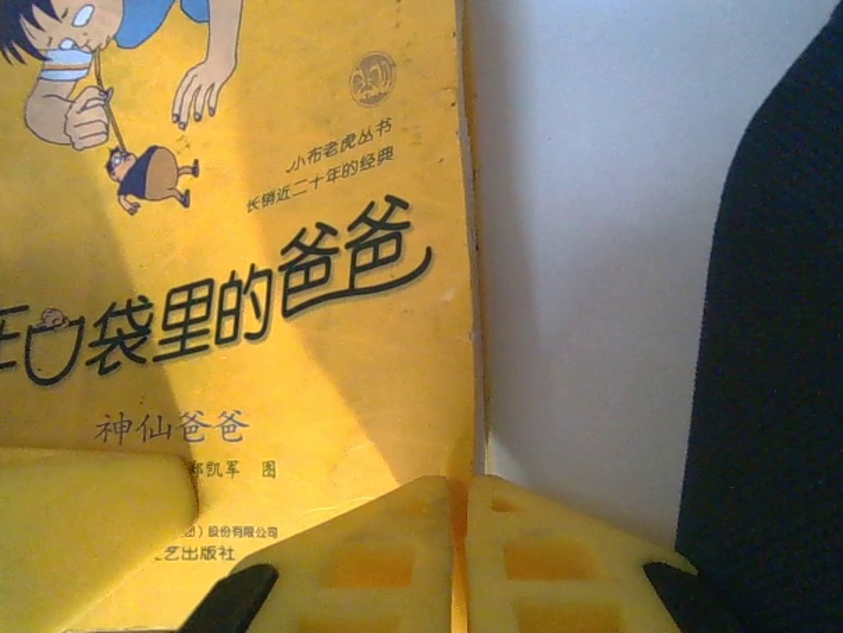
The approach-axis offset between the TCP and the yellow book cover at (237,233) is 4.2 cm.
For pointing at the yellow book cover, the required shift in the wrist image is up.
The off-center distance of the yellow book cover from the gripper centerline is 4.6 cm to the left.
